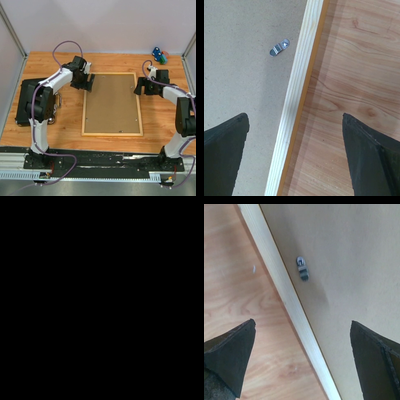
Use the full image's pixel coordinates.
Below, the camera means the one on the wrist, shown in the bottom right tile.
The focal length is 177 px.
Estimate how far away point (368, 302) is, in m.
0.19
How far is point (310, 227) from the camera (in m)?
0.15
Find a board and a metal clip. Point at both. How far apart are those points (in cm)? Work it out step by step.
Board: pixel (393, 265), depth ≈ 17.4 cm
Metal clip: pixel (302, 269), depth ≈ 16.6 cm
Difference across the image ≈ 9.0 cm
Depth difference = 17.4 − 16.6 = 0.8 cm
Distance = √(difference across the image² + depth difference²) = √(9.0² + 0.8²) = 9.0 cm
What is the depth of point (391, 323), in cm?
20.4
